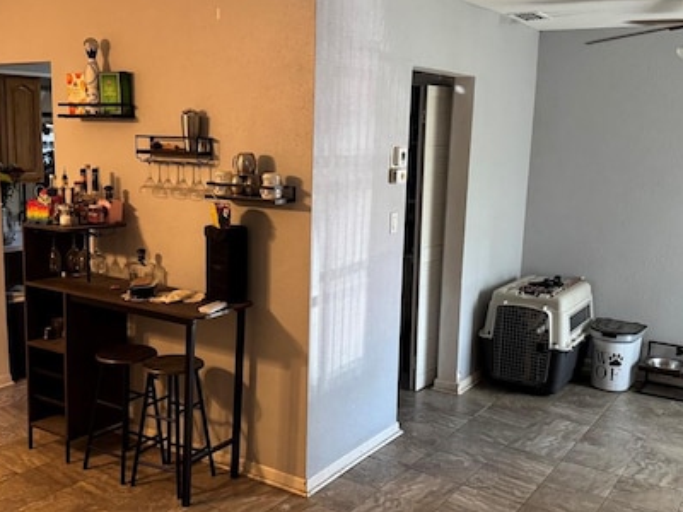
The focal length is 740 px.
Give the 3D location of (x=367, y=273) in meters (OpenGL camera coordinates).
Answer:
(0.13, -0.09, -3.77)

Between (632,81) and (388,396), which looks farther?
(632,81)

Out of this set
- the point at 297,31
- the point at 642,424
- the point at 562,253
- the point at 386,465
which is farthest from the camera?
the point at 562,253

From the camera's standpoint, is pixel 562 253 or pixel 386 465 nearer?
pixel 386 465

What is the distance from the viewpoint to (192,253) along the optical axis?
364 centimetres

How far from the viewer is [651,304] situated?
17.5 feet

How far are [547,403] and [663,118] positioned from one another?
207cm

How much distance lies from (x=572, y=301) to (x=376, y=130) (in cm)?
214

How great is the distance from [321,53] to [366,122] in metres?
0.48

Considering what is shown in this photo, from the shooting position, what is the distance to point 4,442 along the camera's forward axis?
12.8 ft

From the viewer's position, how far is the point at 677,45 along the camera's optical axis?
5.02 m

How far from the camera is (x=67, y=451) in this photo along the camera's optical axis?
3.69 metres

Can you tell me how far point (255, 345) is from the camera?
3.52 metres

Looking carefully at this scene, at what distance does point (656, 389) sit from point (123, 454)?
3633 millimetres

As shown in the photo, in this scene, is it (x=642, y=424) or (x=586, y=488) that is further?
(x=642, y=424)

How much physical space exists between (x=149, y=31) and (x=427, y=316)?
8.13ft

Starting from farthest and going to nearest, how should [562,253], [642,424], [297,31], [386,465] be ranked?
[562,253]
[642,424]
[386,465]
[297,31]

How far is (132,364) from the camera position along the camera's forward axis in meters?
3.51

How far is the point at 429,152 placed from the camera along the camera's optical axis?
467 cm

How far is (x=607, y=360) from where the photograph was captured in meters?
5.12

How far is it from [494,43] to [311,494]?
2.96m

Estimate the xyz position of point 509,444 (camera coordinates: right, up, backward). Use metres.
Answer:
(0.94, -1.05, -4.18)

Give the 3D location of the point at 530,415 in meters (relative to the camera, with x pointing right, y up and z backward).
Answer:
(1.16, -0.99, -4.64)
